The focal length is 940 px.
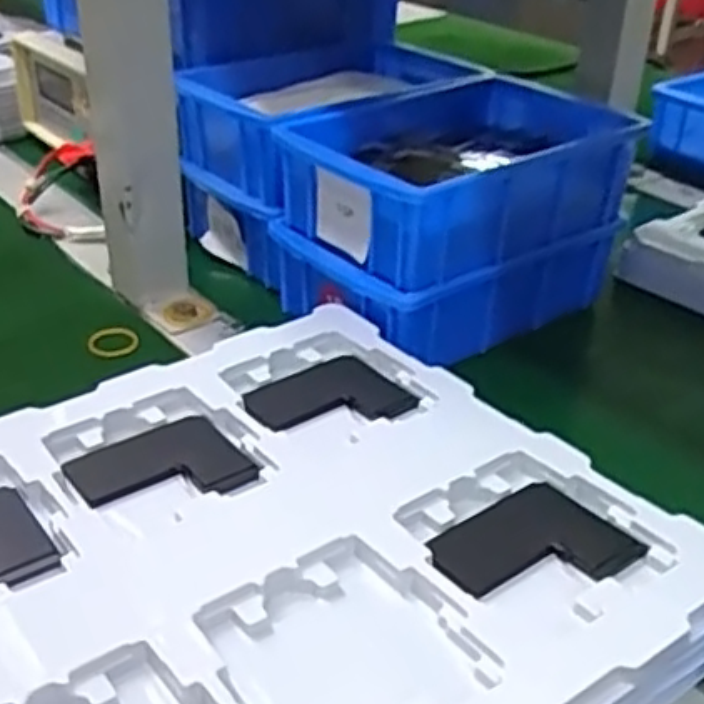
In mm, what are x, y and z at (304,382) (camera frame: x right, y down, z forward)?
(-26, 17, 508)

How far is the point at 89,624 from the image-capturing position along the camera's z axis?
0.340m

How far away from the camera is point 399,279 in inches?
20.92

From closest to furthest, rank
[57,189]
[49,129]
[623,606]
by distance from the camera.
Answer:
[623,606] → [57,189] → [49,129]

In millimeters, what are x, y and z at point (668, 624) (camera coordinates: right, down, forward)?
(117, 102, 353)

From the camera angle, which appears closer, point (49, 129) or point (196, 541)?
point (196, 541)

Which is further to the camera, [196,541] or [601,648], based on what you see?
[196,541]

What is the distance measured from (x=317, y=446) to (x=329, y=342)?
9.4cm

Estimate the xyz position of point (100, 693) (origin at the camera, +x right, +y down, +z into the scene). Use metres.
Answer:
(-0.089, 0.122, 0.323)

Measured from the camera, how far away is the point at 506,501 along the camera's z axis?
429 mm

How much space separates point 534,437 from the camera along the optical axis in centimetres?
45.7

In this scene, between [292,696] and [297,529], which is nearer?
[292,696]

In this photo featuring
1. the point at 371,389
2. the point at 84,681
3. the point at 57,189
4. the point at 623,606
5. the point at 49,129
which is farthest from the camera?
the point at 49,129

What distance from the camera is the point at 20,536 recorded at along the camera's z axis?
1.280 feet

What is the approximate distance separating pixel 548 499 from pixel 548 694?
0.122 meters

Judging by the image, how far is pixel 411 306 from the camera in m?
0.534

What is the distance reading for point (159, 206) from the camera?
0.650 metres

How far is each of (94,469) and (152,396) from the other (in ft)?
0.188

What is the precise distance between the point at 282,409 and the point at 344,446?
0.162ft

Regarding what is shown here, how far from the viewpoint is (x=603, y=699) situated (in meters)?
0.330

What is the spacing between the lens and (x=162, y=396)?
0.481m

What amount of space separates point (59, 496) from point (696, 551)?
0.894ft

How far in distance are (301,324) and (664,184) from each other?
453mm
